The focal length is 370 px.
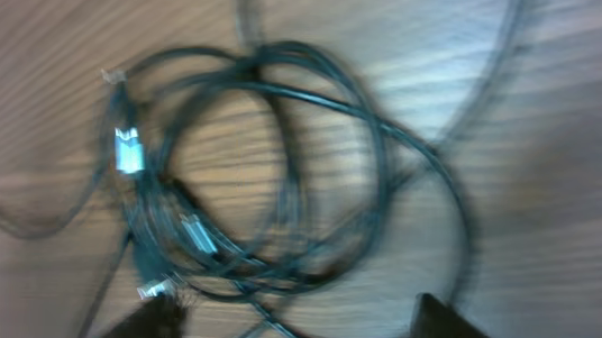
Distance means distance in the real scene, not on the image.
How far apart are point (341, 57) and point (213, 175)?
0.10 m

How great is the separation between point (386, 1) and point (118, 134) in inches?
7.03

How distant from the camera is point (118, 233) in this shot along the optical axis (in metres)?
0.24

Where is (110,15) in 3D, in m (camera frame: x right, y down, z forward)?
(-0.117, -0.095, 0.226)

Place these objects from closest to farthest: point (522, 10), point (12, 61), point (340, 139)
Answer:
point (522, 10)
point (340, 139)
point (12, 61)

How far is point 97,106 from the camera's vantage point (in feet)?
0.79

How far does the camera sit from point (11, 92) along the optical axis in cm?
27.6

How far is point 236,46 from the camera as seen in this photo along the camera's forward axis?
7.52 inches

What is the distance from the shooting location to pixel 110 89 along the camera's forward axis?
23.2cm

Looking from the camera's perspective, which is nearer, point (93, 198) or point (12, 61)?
point (93, 198)

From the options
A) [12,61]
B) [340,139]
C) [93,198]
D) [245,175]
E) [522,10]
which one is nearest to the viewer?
[522,10]

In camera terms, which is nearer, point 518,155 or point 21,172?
point 518,155

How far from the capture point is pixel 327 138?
175mm

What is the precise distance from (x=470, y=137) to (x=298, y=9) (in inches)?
3.86

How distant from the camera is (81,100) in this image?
0.24 m

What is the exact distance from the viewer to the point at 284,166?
0.611 ft

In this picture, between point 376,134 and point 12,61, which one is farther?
point 12,61

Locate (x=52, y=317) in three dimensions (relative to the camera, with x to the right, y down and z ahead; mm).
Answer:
(-198, 118, 286)

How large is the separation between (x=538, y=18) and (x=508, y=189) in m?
0.07

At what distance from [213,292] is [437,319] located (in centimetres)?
16.4

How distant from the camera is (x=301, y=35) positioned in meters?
0.17

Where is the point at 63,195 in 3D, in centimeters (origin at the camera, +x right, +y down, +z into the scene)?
(-17.2, 2.0, 26.4)

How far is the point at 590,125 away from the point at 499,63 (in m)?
0.04
